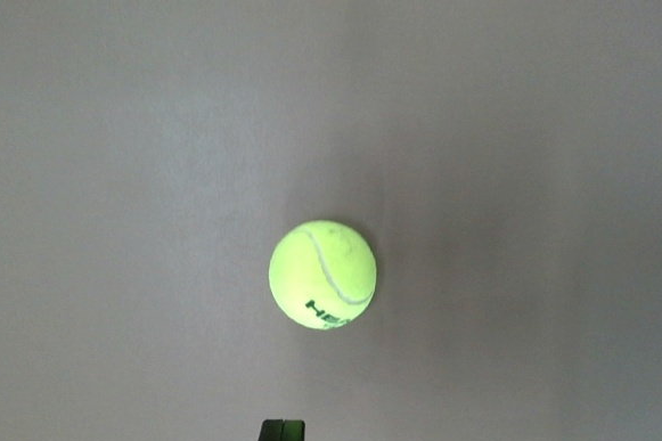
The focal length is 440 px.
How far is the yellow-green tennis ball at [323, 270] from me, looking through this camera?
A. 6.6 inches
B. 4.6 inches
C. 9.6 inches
C
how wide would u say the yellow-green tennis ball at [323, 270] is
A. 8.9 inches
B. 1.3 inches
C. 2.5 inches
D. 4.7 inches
C
